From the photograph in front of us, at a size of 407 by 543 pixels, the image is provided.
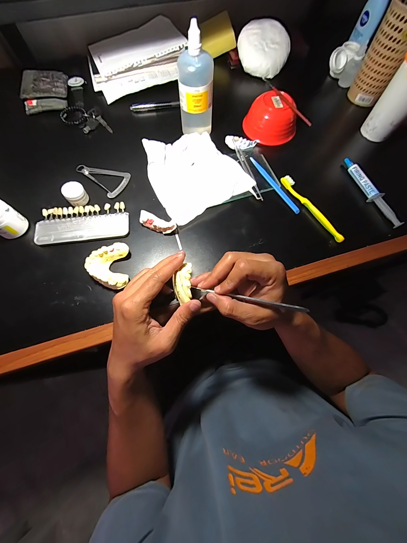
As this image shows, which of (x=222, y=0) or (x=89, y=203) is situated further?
(x=222, y=0)

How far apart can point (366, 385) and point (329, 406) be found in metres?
0.084

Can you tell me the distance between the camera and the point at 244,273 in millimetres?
224

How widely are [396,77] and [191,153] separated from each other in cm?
36.1

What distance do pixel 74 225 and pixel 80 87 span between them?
0.366 m

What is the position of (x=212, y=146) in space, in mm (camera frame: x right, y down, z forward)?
(18, -240, 405)

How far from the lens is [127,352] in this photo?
24.3 centimetres

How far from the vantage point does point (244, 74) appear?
1.670 feet

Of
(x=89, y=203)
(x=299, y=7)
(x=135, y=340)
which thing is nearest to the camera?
(x=135, y=340)

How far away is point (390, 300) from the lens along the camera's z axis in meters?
1.058

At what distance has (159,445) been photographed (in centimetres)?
31.1

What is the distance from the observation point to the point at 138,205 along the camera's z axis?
1.211ft

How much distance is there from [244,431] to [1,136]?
941 millimetres

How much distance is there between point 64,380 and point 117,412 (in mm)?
991

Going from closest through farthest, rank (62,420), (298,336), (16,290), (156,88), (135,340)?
(135,340) < (298,336) < (16,290) < (156,88) < (62,420)

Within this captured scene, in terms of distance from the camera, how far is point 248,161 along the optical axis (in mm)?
395

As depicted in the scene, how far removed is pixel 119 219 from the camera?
353mm

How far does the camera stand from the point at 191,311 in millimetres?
245

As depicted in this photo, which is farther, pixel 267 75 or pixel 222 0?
pixel 222 0

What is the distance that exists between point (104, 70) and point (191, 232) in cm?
43.9

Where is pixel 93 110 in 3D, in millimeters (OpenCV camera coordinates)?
(-233, -340, 443)

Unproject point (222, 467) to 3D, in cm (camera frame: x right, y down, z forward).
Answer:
(2.1, 21.8, 23.4)

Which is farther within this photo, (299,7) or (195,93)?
(299,7)
